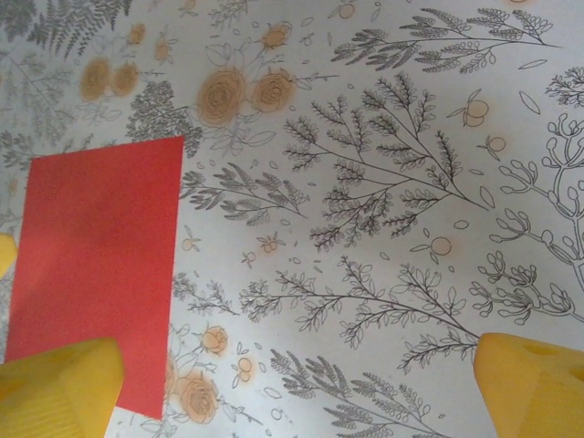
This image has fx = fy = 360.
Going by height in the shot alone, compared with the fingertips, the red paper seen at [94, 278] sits higher.
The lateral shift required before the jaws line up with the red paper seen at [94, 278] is 15.9 cm left.
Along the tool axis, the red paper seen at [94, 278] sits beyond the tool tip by 16.6 cm.
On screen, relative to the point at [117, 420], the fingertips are higher.
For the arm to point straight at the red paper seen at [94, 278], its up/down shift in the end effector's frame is 9.0 cm down.
